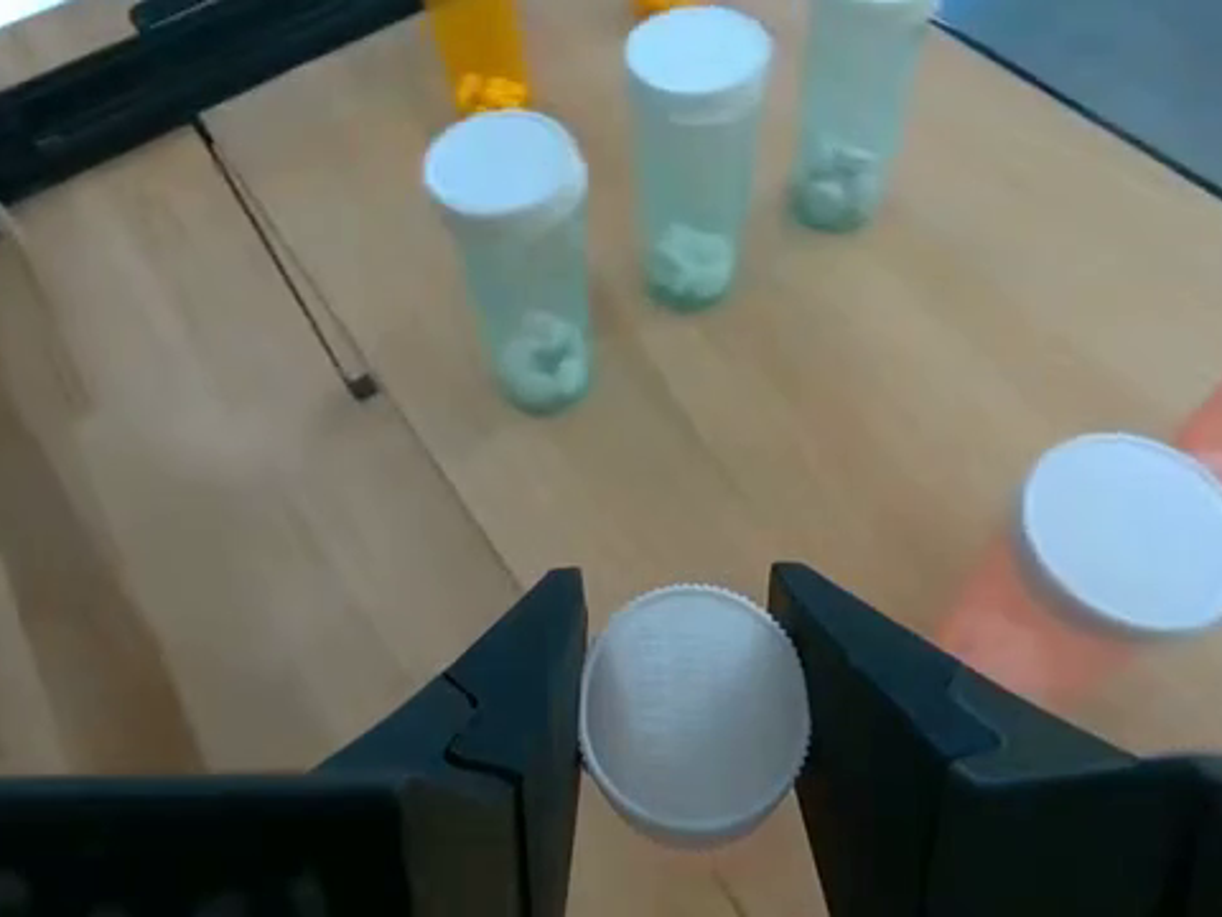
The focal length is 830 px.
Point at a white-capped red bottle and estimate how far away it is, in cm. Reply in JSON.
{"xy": [693, 714], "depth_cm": 8.5}
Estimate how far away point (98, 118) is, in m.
0.472
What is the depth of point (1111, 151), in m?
0.215
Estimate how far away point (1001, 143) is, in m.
0.219
